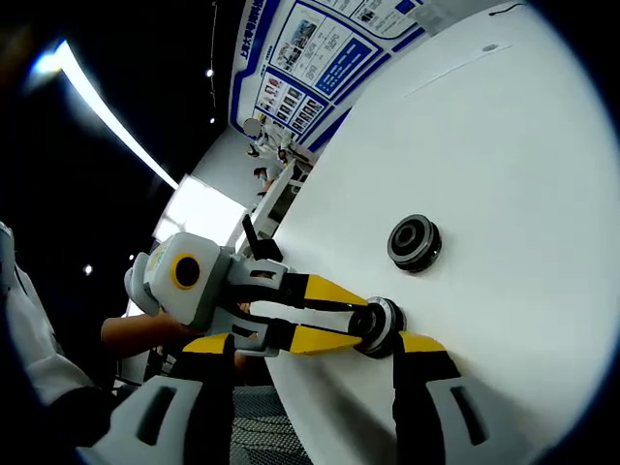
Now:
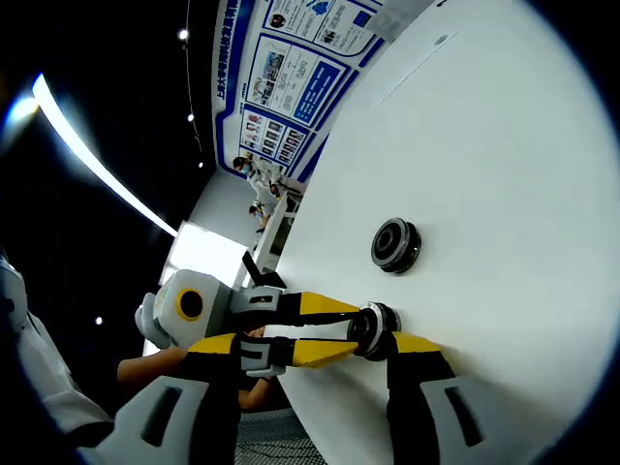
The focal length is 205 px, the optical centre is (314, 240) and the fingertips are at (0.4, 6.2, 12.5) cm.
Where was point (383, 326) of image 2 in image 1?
[391, 325]
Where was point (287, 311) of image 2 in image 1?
[290, 292]
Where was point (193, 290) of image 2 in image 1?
[191, 256]
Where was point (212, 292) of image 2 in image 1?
[211, 259]
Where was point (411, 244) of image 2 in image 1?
[432, 247]
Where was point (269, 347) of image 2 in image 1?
[267, 328]
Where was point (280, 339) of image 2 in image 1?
[279, 321]
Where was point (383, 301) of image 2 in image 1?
[392, 298]
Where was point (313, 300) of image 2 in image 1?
[320, 285]
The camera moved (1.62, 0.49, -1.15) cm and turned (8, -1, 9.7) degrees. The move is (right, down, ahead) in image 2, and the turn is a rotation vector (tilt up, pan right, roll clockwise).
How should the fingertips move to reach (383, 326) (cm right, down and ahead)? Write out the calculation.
Same point in image 1: (391, 325)
Lens distortion: too large to triangulate
Depth by eye ≈ 11.8 cm
Right of the camera ≈ 4.4 cm
Down from the camera ≈ 5.5 cm
Offset = (right, down, depth) − fingertips = (4.4, 5.5, 11.8) − (0.4, 6.2, 12.5) = (4.0, -0.7, -0.7) cm
Between the fingers? maybe
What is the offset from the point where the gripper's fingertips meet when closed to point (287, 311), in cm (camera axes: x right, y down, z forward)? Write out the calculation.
Same point in image 1: (290, 292)
Lens distortion: too large to triangulate
Depth by eye ≈ 15.5 cm
Right of the camera ≈ -2.1 cm
Down from the camera ≈ 5.6 cm
Offset = (right, down, depth) − fingertips = (-2.1, 5.6, 15.5) − (0.4, 6.2, 12.5) = (-2.5, -0.6, 3.0) cm
Between the fingers? no
